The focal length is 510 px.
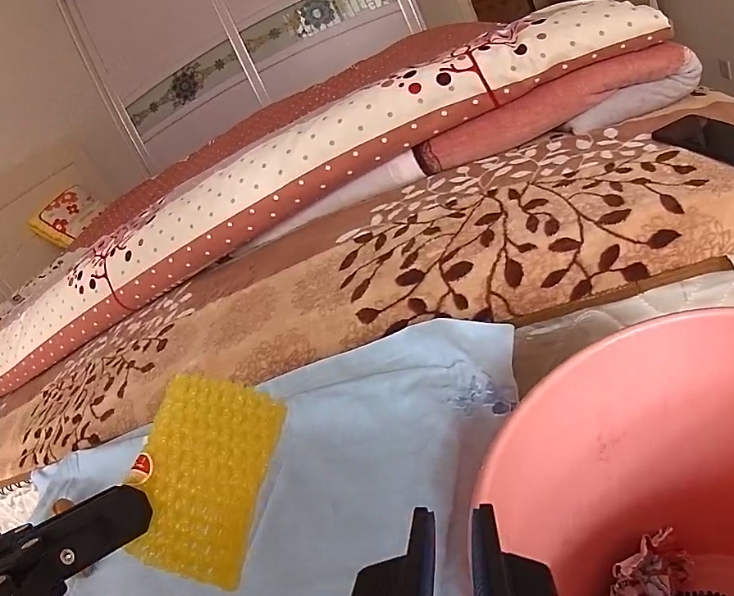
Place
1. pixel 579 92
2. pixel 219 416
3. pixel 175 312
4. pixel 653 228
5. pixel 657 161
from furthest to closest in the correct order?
pixel 175 312
pixel 579 92
pixel 657 161
pixel 653 228
pixel 219 416

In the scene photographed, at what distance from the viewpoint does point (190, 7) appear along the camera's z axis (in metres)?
2.314

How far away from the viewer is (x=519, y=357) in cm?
41.7

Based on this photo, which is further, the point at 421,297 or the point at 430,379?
the point at 421,297

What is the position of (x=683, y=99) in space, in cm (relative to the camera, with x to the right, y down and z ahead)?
(39.7, -28.8, 54.2)

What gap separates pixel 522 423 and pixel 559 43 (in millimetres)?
469

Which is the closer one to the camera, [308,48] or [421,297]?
[421,297]

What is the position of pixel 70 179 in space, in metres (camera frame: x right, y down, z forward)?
(-1.414, -0.617, 2.064)

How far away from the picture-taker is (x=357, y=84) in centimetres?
142.8

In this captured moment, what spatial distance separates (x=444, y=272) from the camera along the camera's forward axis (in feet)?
1.409

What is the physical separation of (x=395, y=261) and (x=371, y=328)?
2.93 inches

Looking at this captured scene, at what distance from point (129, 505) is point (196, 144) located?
9.544 feet

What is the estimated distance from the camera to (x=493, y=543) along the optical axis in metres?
0.093

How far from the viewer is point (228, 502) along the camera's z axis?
0.557ft

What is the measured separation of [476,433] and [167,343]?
458mm

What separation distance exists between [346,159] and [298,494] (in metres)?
0.420

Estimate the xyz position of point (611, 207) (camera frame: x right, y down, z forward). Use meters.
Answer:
(0.204, -0.085, 0.394)

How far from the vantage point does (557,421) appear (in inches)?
9.41

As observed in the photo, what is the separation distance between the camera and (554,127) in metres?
0.576

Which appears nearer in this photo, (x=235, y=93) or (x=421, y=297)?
(x=421, y=297)

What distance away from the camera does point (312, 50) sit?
7.868 ft

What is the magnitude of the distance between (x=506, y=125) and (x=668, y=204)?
0.259 m

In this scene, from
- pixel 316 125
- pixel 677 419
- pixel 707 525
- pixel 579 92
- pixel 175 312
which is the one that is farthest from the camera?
pixel 175 312
